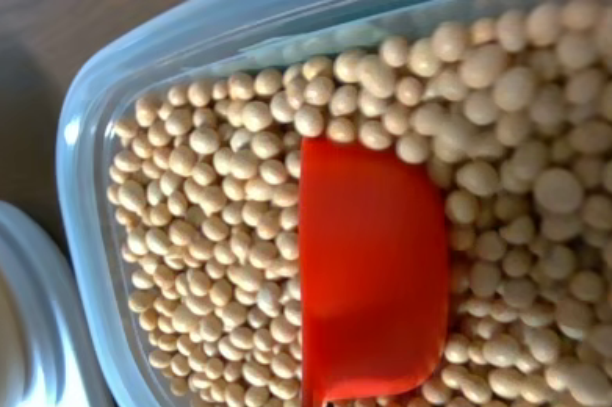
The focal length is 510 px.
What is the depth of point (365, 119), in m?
0.11
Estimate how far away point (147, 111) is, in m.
0.13
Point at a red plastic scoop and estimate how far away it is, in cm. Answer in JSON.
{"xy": [374, 255], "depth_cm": 9.6}
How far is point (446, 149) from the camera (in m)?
0.10
